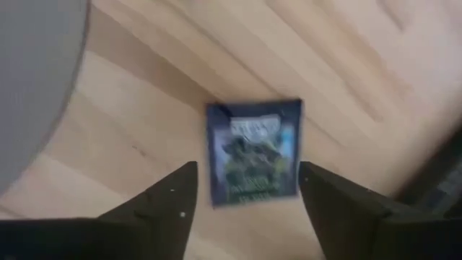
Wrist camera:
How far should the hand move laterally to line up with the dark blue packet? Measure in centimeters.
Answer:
right: 0.7cm
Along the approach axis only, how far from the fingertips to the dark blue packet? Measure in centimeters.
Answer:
about 4.7cm
